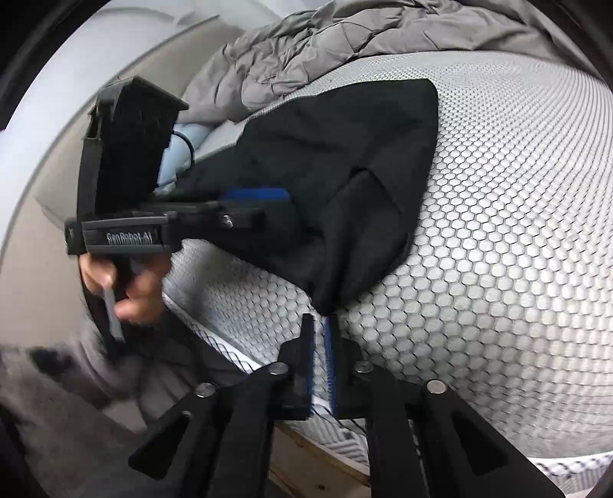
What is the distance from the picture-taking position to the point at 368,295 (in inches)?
5.16

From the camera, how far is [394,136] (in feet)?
0.549

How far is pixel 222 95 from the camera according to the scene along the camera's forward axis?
2.295ft

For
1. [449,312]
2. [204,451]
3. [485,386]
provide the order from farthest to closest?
[449,312] > [485,386] > [204,451]

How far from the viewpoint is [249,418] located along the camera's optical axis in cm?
5.3

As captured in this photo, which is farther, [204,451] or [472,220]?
[472,220]

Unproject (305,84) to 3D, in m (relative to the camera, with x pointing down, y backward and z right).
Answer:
(-0.528, -0.558, -0.024)

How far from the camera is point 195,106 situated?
2.462 ft

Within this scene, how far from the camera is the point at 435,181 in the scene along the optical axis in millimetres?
142

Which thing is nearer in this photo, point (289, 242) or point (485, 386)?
point (485, 386)

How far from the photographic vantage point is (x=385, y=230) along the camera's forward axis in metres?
0.136

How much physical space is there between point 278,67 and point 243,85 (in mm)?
138

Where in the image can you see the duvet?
[345, 35]

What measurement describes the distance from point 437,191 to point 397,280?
0.069 metres

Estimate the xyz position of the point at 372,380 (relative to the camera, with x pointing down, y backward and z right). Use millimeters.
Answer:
(40, -72, 20)

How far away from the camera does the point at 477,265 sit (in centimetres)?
10.0

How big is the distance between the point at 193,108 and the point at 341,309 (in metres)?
1.056

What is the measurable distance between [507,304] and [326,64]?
2.455 ft

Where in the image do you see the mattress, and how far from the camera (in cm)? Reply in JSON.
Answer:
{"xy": [497, 249], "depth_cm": 9.6}

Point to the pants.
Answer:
(345, 184)
